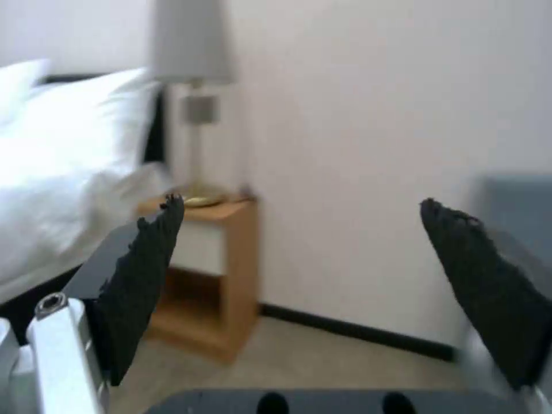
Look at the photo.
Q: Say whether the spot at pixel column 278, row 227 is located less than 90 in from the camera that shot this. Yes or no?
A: yes
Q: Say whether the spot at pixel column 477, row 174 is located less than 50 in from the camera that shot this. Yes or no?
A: yes
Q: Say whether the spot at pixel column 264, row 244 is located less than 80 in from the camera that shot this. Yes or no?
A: yes
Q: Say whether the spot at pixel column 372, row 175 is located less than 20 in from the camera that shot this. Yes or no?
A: no
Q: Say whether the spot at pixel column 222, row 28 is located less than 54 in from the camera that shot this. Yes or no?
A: yes
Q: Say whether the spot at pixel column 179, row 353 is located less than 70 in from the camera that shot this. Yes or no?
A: yes
